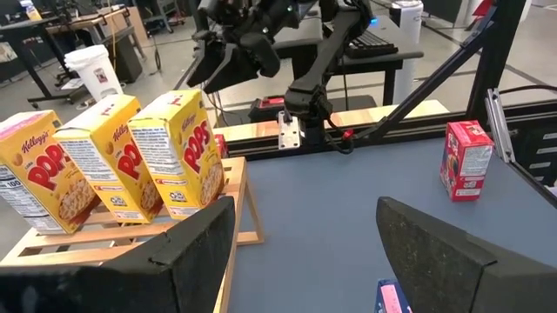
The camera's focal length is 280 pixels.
If the centre marker had to be moved to sit on the red box located at <468, 144>, should the marker go left or right? right
If the arm reached for the image centre instead of the yellow cereal box located at <93, 137>, which way would it be off from the yellow cereal box located at <93, 137>, right or left? right
